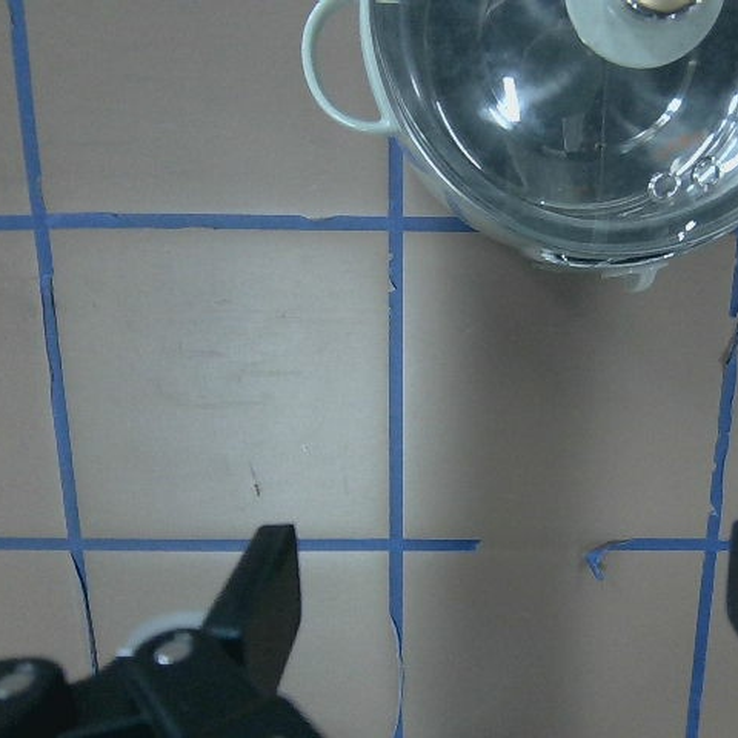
What planar move lines the claw up with the lid at (612, 129), no forward motion?
7.4 centimetres right, 12.2 centimetres up
Does the TCP fall short of the lid at (612, 129) after 19 centimetres along its heading? Reply YES or NO.
YES
